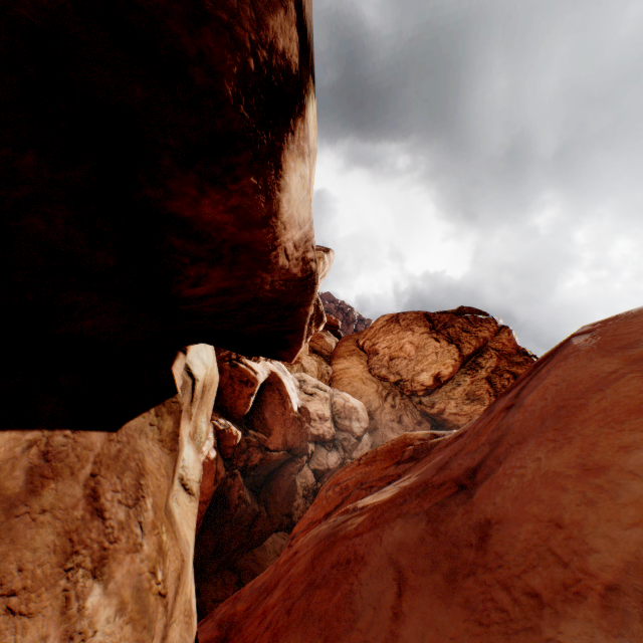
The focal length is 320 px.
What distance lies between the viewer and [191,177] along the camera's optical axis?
1.68 metres

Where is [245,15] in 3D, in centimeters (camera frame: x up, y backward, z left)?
(142, -149, 35)

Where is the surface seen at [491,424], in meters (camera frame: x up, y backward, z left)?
(-1.54, -4.81, -2.55)

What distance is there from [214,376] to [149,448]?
9.87 ft

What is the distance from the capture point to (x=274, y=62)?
66.5 inches

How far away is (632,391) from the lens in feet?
8.41

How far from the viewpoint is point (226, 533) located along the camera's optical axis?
62.3 feet

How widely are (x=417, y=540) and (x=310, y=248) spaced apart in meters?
2.95

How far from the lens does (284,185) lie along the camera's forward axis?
2076mm

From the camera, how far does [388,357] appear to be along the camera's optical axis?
4009cm

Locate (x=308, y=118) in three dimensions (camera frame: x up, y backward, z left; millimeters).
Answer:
(1418, -2240, 88)

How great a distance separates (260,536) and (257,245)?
24843 millimetres

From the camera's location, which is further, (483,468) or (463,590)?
(483,468)

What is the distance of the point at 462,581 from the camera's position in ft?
7.43

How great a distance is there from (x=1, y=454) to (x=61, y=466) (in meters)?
0.43

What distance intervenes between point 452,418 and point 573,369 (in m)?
35.3

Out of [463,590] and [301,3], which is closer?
[301,3]

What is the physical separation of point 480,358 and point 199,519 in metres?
30.8

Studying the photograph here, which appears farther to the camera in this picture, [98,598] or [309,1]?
[98,598]

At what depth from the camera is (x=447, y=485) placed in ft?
13.5

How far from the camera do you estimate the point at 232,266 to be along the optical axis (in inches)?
81.1

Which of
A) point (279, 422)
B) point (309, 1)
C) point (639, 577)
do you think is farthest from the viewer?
point (279, 422)

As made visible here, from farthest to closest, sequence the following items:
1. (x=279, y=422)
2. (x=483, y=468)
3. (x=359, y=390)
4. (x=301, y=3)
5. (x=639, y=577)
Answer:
(x=359, y=390)
(x=279, y=422)
(x=483, y=468)
(x=301, y=3)
(x=639, y=577)
